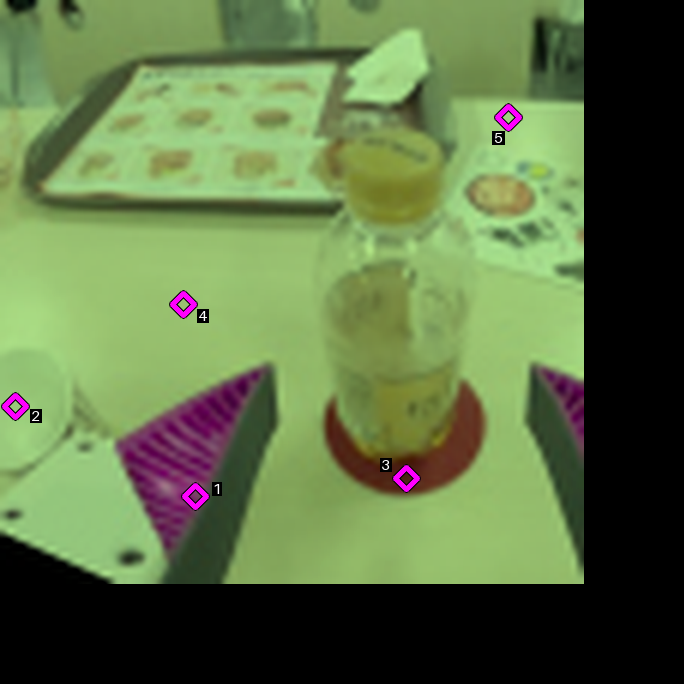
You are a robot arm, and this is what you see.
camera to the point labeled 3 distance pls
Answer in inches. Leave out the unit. 10.6
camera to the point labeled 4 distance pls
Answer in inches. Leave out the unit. 14.7
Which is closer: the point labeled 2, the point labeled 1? point labeled 1
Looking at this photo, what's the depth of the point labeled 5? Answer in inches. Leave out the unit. 19.1
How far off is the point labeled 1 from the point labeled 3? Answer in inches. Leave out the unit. 7.7
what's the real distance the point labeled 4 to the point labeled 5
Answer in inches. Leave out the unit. 14.5
